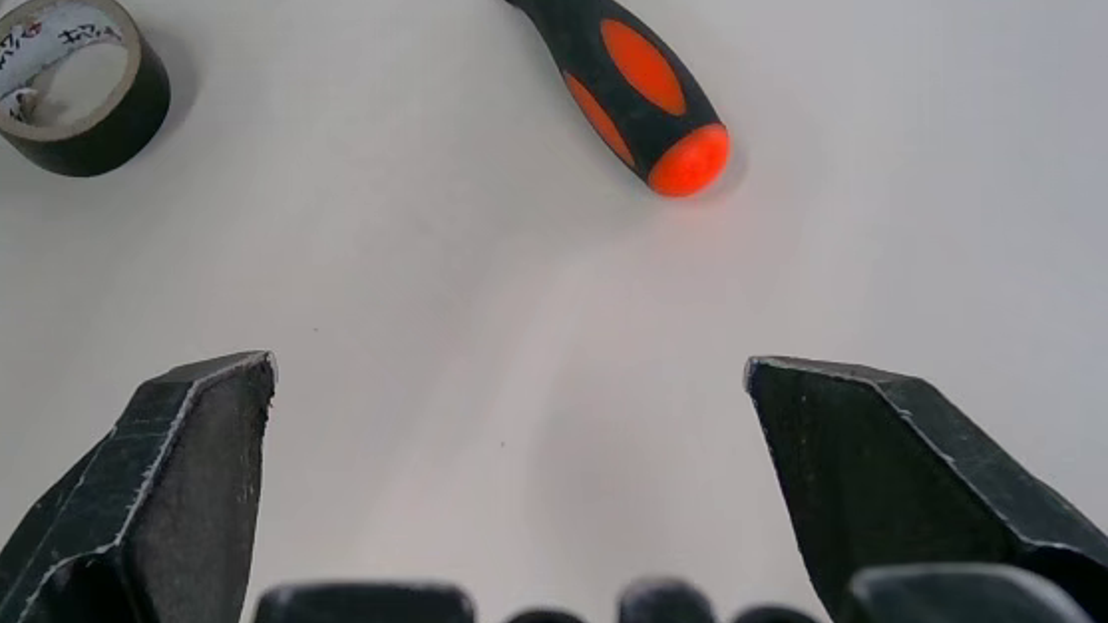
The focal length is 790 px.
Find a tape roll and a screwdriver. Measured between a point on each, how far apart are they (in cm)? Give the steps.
Tape roll: at (58, 22), depth: about 24.3 cm
Screwdriver: at (627, 82), depth: about 20.7 cm
Gap across the image: about 17.2 cm
Depth gap = 24.3 - 20.7 = 3.6 cm
Total distance = sqrt(gap across the image^2 + depth gap^2) = sqrt(17.2^2 + 3.6^2) = 17.6 cm
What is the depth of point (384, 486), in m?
0.199
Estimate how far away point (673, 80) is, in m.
0.206
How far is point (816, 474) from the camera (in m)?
0.087
